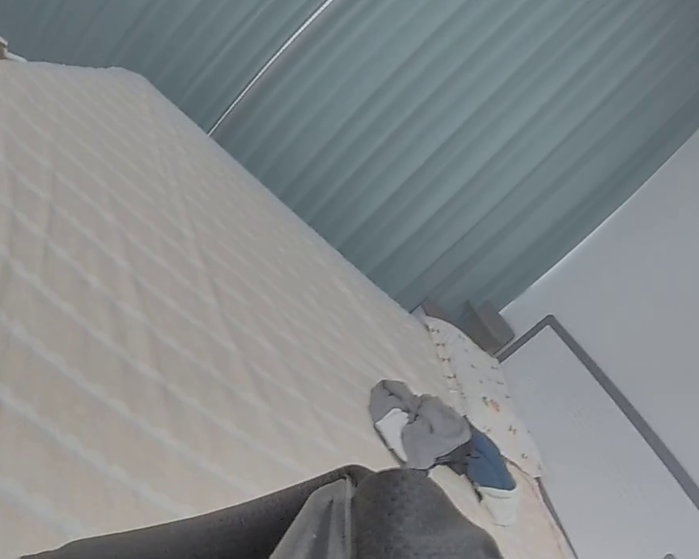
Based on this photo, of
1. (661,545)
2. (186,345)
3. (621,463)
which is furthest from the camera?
(621,463)

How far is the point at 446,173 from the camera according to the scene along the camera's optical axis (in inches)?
72.55

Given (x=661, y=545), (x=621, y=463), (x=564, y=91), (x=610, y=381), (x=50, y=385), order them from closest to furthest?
(x=50, y=385) → (x=661, y=545) → (x=621, y=463) → (x=610, y=381) → (x=564, y=91)

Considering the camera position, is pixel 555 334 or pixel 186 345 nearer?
pixel 186 345

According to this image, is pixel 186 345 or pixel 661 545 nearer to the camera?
pixel 186 345

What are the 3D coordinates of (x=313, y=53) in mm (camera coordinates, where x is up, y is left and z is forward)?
(935, 152, 1585)

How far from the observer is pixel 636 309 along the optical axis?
4.940 feet

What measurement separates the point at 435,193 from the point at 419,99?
0.431m

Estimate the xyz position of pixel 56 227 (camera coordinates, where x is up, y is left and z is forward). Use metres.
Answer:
(0.076, 0.425, 0.526)

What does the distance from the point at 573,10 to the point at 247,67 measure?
1478 millimetres

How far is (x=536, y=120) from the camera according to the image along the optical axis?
1.750m

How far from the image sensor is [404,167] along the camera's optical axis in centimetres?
182.1

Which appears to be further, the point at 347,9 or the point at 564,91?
the point at 564,91

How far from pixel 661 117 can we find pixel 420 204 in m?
1.388

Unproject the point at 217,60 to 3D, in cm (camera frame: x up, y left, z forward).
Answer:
(91.2, 55.2, 156.7)

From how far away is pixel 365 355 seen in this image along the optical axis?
1070mm

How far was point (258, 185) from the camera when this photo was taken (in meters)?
1.480

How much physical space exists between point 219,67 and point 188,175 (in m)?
0.837

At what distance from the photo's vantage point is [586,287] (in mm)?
1807

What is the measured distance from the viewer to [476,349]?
1750mm

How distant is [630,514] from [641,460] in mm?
180

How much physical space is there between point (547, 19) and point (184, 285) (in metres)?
1.858

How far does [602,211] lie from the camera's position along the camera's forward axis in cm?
196.8
